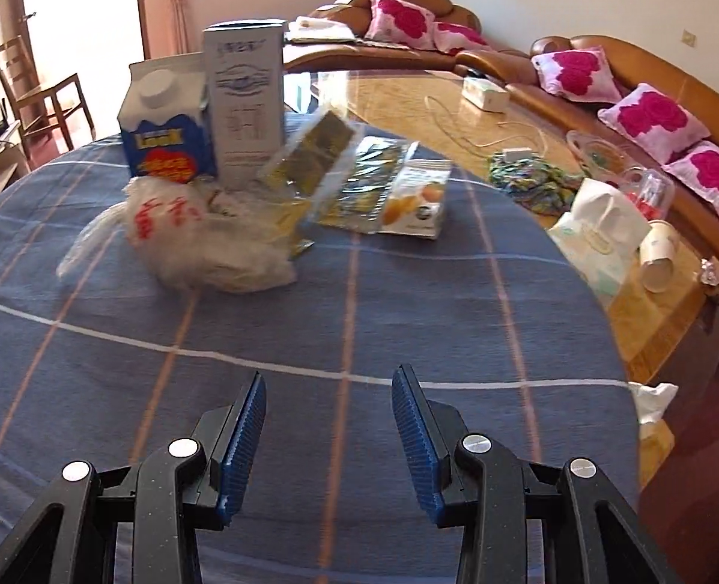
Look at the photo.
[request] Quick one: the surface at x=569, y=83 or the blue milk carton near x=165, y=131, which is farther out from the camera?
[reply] That would be the surface at x=569, y=83.
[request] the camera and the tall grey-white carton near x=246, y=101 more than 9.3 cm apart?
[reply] yes
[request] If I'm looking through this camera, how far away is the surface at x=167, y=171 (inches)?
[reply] Roughly 10.0 in.
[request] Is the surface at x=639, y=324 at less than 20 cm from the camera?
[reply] no
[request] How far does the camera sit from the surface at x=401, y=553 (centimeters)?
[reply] Roughly 11.8 cm.
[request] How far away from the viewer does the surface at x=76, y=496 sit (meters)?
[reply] That's 0.050 m.
